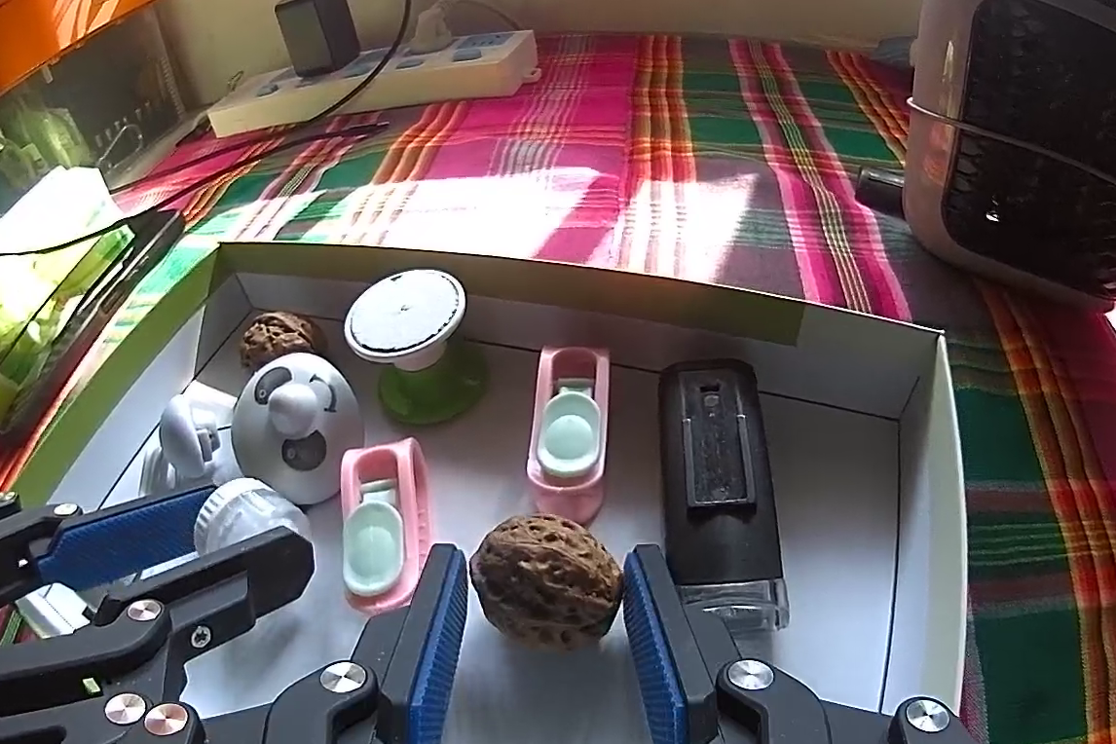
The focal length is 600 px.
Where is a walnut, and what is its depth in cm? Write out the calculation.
Position in the image: (545, 577)
Endpoints: (479, 548), (614, 616)
Size in pixels = sqrt((614 - 479)^2 + (616 - 548)^2) = 151 px
True size: about 3.0 cm
Depth = focal length * true size / size in pixels = 600 * 3.0 / 151 = 11.9 cm
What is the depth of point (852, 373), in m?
0.14
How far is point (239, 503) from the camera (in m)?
0.13
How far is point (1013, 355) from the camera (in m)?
0.16
